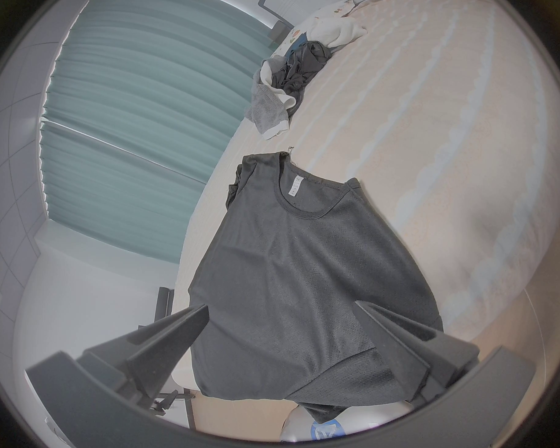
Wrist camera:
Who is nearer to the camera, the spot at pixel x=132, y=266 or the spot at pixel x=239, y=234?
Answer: the spot at pixel x=239, y=234
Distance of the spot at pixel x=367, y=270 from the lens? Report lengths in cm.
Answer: 11.2 cm
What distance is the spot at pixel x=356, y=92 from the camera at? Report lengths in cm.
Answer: 19.4 cm
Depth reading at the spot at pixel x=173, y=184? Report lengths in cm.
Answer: 153.8 cm
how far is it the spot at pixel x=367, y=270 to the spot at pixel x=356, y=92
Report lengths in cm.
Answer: 26.4 cm
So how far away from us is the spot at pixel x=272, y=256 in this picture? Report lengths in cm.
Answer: 22.1 cm
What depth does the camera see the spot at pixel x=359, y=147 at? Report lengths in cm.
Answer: 16.5 cm
